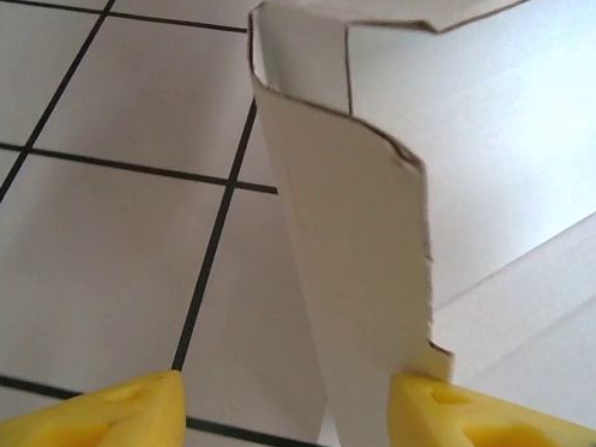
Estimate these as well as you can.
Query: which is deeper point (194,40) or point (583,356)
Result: point (194,40)
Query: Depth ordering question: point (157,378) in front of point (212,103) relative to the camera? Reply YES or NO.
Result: YES
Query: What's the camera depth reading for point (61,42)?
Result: 25.3 centimeters
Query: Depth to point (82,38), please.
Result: 25.5 centimeters
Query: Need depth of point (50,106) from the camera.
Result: 23.1 centimeters
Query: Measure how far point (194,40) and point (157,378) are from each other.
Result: 21.5 centimeters
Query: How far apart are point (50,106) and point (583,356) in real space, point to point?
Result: 25.9 centimeters
